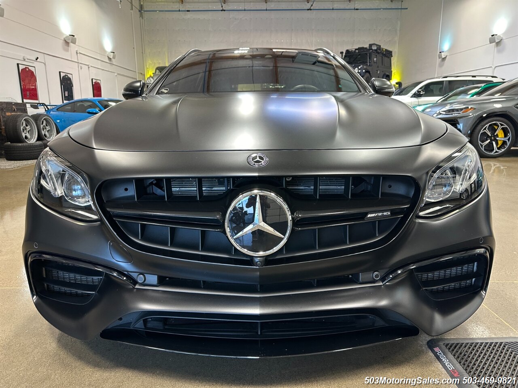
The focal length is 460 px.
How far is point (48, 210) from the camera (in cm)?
183.6
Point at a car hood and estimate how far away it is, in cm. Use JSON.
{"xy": [258, 123], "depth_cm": 197.8}
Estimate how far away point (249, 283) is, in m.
1.734
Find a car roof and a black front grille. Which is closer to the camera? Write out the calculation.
Car roof: pixel (255, 50), depth ≈ 351.7 cm
Black front grille: pixel (258, 332), depth ≈ 177.6 cm
Depths: 177.6 < 351.7
Answer: black front grille
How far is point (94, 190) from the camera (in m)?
1.764
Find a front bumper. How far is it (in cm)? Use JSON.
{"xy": [266, 300], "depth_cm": 172.4}
